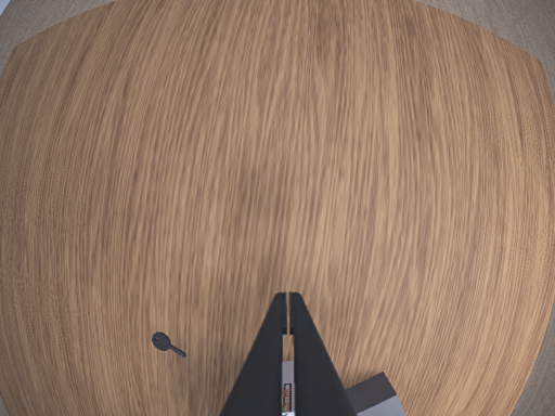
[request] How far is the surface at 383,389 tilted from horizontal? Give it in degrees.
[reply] 90°
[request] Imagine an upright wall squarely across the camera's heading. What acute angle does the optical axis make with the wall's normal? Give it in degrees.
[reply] 86°
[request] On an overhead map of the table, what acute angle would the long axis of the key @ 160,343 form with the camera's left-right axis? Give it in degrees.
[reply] 35°
